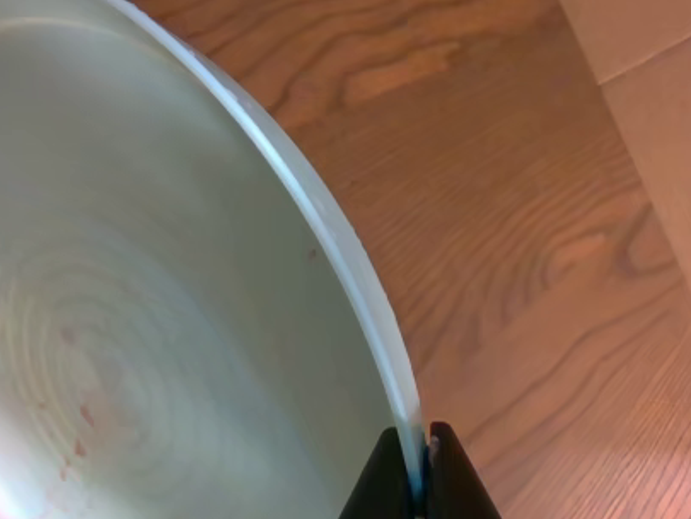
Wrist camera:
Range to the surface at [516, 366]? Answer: 38.3 centimeters
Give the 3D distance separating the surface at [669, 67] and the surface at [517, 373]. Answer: 30.3 centimeters
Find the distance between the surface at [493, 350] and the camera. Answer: 37.5 centimeters
